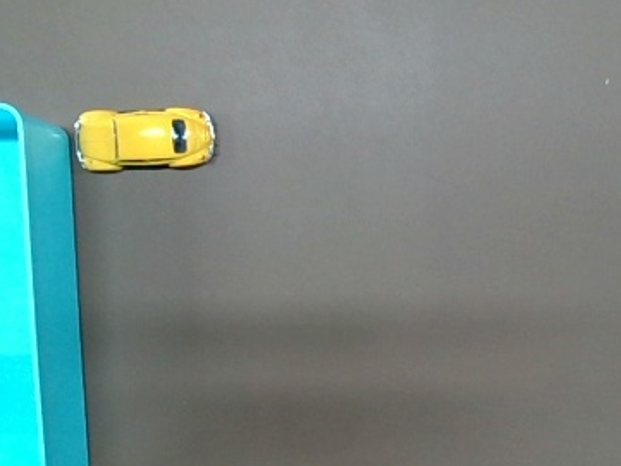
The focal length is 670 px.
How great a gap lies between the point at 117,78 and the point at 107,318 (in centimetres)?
20.1

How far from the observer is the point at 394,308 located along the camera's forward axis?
55.6cm

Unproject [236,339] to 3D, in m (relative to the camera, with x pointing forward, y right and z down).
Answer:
(0.564, -0.063, 0.091)

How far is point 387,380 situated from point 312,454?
93 mm

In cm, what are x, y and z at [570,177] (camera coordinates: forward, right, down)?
(53.9, 21.1, -4.4)

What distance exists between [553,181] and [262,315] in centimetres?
26.3

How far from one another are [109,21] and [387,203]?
268mm

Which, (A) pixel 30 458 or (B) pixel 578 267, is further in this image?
(A) pixel 30 458

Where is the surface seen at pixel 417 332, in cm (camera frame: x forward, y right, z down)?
(55.7, 9.0, 8.4)

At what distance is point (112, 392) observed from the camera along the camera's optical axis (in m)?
0.573

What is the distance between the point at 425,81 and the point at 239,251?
204mm

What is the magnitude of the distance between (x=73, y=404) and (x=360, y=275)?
25.7cm

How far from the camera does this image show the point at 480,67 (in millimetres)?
533

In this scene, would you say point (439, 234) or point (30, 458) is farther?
point (30, 458)

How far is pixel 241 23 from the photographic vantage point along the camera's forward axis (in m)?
0.538

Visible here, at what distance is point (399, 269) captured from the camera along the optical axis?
552 mm

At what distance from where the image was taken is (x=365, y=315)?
0.557m

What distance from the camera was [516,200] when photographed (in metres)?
0.542

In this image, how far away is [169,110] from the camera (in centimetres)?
52.5

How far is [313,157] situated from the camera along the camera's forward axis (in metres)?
0.546
